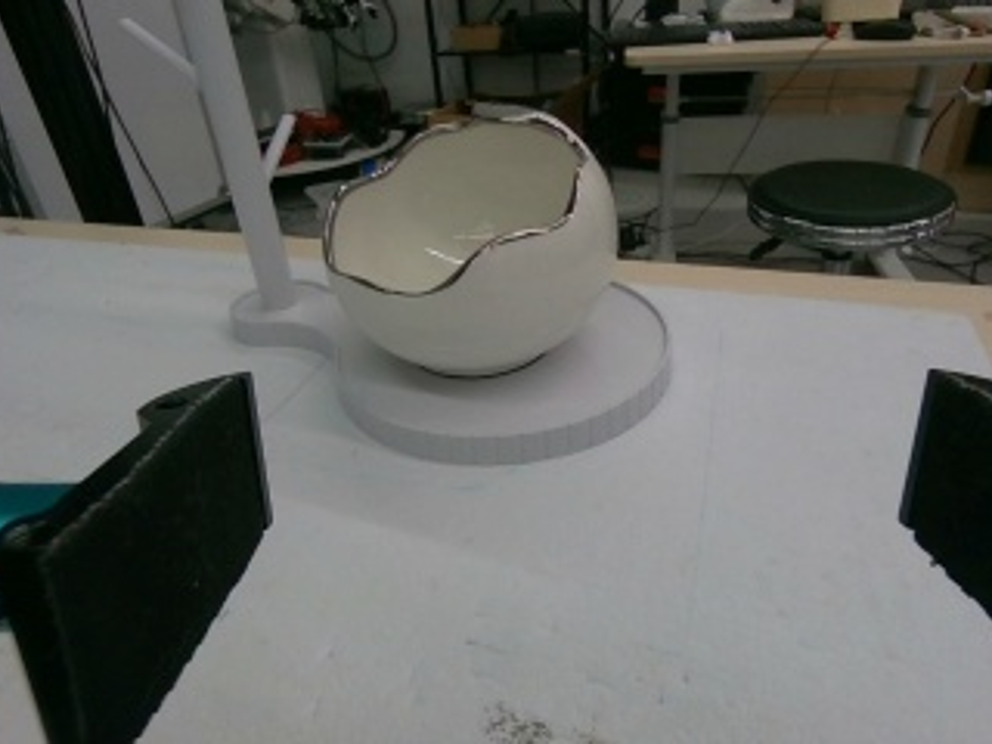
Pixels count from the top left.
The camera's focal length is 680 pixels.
> the bowl at (522, 258), width
122 mm
